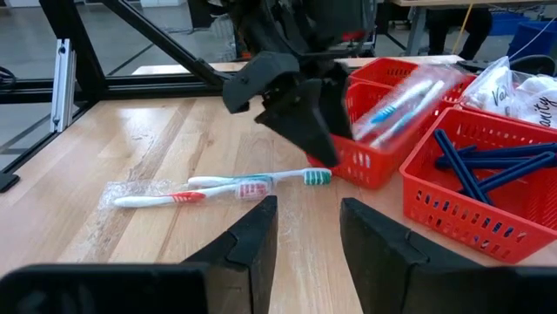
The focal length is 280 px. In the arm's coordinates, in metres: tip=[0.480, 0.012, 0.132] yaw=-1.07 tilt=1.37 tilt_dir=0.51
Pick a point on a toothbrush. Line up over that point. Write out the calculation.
Toothbrush: pixel (250, 190)
Where the gripper would land: below the picture
Gap right in the picture ≈ -0.048 m
Gap up in the picture ≈ 0.152 m
Picture right, in the arm's axes = (cos(yaw), sin(yaw)) = (cos(-1.07), sin(-1.07)) = (0.480, -0.877)
Picture up, in the arm's axes = (-sin(yaw), cos(yaw)) = (0.877, 0.480)
Move = gap right × picture right + gap up × picture up = -0.048 × (0.480, -0.877) + 0.152 × (0.877, 0.480) = (0.110, 0.115) m
New position = tip + move = (0.480, 0.012) + (0.110, 0.115) = (0.590, 0.127) m
Distance to move = √(0.110² + 0.115²) = 0.159 m
Already lined up (within 0.02 m)? 0.159 ≥ 0.02, so no
